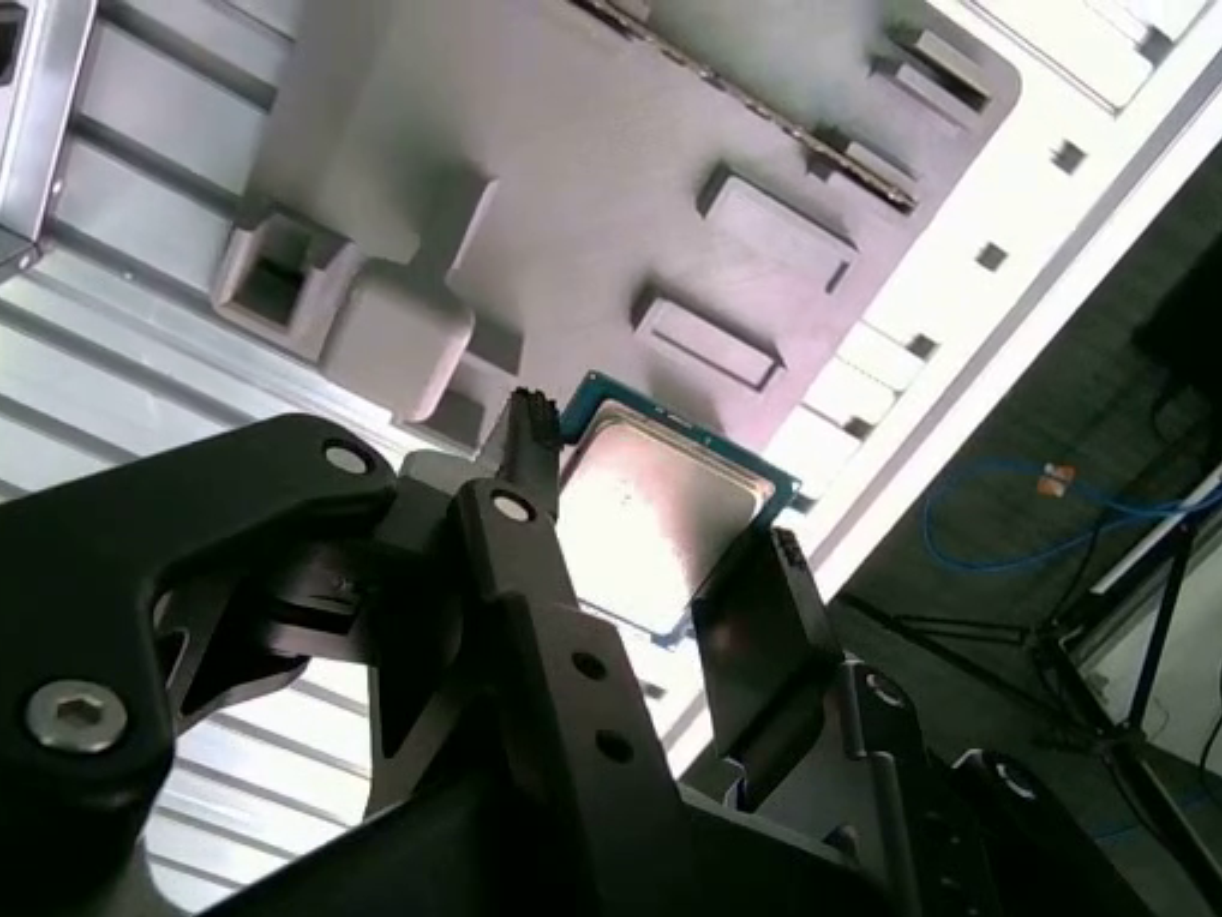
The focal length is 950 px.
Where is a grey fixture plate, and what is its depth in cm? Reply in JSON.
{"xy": [606, 142], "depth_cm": 32.2}
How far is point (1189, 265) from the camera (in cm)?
117.2
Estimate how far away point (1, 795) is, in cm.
6.1
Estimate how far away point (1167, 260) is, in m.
1.171
